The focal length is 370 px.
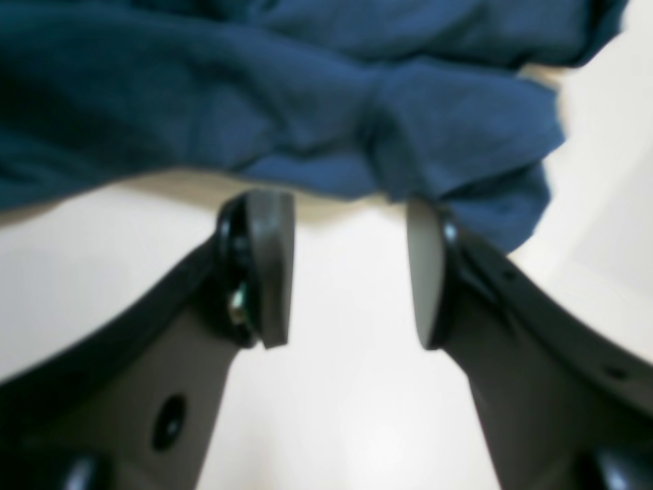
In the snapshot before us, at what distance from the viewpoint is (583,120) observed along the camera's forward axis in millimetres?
318

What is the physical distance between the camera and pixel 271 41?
0.672 feet

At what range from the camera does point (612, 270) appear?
0.32 meters

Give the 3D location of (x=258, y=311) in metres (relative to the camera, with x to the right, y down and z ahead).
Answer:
(-0.017, 0.017, 0.094)

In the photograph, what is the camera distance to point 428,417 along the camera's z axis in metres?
0.28

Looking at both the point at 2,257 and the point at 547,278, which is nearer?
the point at 2,257

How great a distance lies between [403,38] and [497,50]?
0.242 feet

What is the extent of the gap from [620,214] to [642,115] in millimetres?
102

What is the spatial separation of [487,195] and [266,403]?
8.43 inches

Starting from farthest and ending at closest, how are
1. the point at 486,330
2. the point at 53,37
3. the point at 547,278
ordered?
1. the point at 547,278
2. the point at 53,37
3. the point at 486,330

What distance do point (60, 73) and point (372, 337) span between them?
23.9 cm

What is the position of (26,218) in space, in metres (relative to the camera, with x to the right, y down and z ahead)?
(-0.169, -0.015, 0.220)

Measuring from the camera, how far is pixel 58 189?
0.22m

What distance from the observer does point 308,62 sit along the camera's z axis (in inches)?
8.29

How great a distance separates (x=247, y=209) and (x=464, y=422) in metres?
0.27

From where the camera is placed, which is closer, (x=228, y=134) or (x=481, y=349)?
(x=481, y=349)

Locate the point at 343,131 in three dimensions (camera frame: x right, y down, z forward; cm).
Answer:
(1.1, -7.4, 24.2)

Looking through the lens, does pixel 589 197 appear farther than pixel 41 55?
Yes

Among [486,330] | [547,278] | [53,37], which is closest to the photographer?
[486,330]

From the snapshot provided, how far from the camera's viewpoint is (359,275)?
26.6cm

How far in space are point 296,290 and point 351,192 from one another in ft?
0.25

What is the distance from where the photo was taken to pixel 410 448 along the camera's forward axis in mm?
272

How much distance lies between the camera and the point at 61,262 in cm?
22.3
